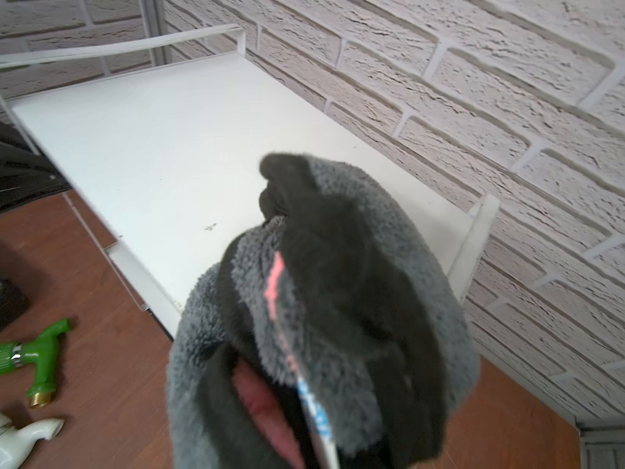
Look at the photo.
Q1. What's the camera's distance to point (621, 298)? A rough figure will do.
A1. About 38 cm

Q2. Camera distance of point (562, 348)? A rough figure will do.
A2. About 47 cm

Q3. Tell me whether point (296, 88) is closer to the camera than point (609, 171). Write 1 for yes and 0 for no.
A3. 0

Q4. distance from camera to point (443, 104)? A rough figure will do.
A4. About 38 cm

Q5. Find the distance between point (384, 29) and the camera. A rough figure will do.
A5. About 37 cm

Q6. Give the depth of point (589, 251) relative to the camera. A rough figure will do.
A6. About 37 cm

